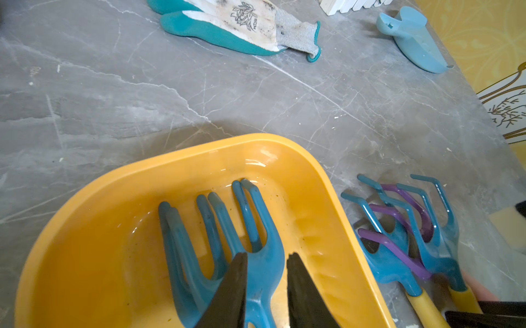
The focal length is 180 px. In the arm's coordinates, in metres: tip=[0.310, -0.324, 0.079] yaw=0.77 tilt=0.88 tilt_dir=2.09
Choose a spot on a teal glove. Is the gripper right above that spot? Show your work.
Teal glove: pixel (249, 26)
Where the gripper would land: (246, 254)
Error right in the picture ≈ -0.002 m
Error up in the picture ≈ 0.248 m
Picture right, in the arm's axes = (cos(yaw), sin(yaw)) = (cos(0.77), sin(0.77)) = (0.718, 0.696)
Picture up, in the arm's axes = (-sin(yaw), cos(yaw)) = (-0.696, 0.718)
Move = error right * picture right + error up * picture up = -0.002 * (0.718, 0.696) + 0.248 * (-0.696, 0.718) = (-0.174, 0.177) m
Target = tip + move = (0.310, -0.324) + (-0.174, 0.177) = (0.136, -0.147) m
Distance to move = sqrt((-0.174)^2 + 0.177^2) = 0.248 m
Lined up (within 0.02 m)? 0.248 >= 0.02, so no
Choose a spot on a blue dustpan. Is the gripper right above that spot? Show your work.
Blue dustpan: pixel (417, 53)
Where the gripper would land: (246, 254)
Error right in the picture ≈ 0.309 m
Error up in the picture ≈ 0.300 m
Picture right, in the arm's axes = (cos(yaw), sin(yaw)) = (cos(0.77), sin(0.77)) = (0.718, 0.696)
Picture up, in the arm's axes = (-sin(yaw), cos(yaw)) = (-0.696, 0.718)
Move = error right * picture right + error up * picture up = 0.309 * (0.718, 0.696) + 0.300 * (-0.696, 0.718) = (0.013, 0.430) m
Target = tip + move = (0.310, -0.324) + (0.013, 0.430) = (0.323, 0.106) m
Distance to move = sqrt(0.013^2 + 0.430^2) = 0.430 m
Lined up (within 0.02 m)? 0.430 >= 0.02, so no
